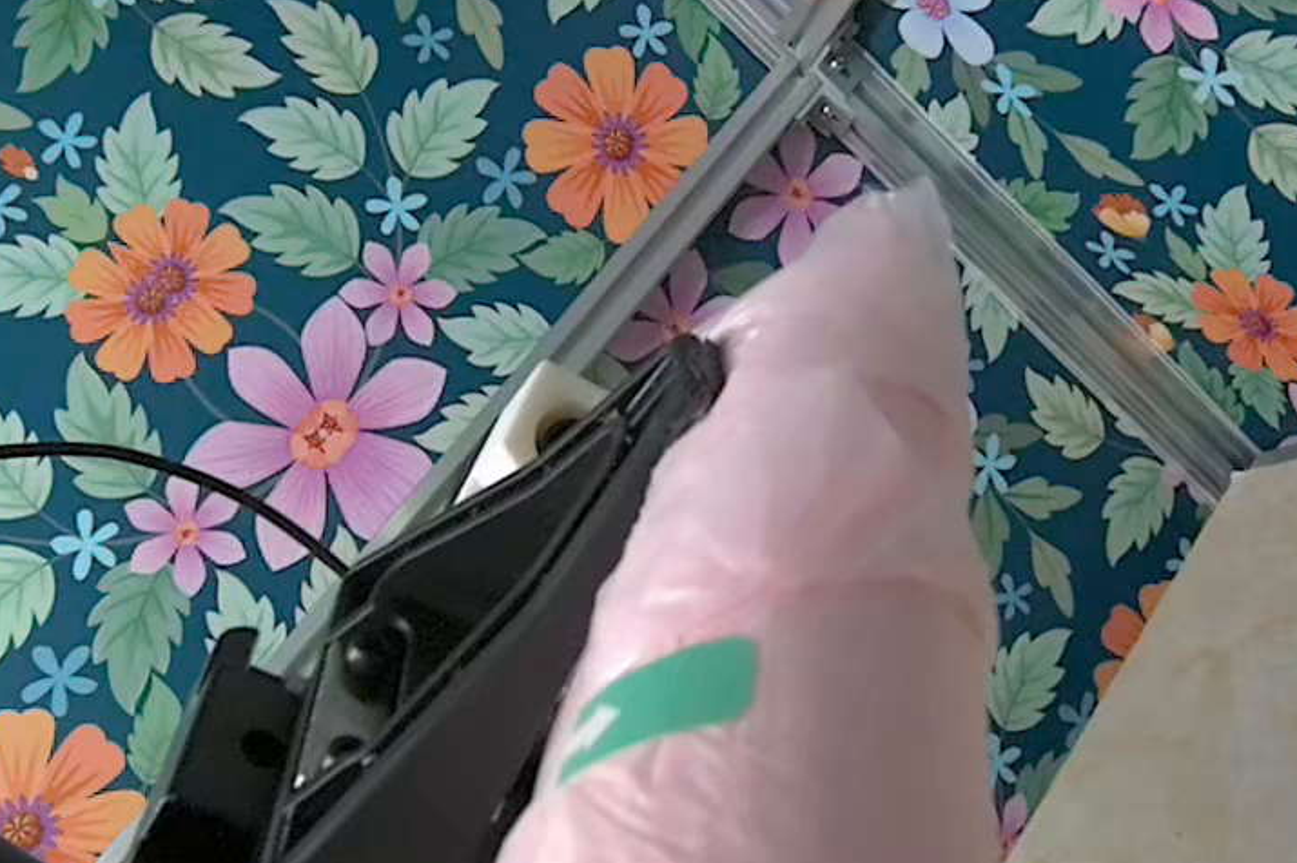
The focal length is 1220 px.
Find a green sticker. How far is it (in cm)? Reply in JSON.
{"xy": [692, 689], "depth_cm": 9.7}
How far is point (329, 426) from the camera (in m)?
0.697
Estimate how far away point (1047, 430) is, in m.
0.833
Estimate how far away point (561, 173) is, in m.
0.746
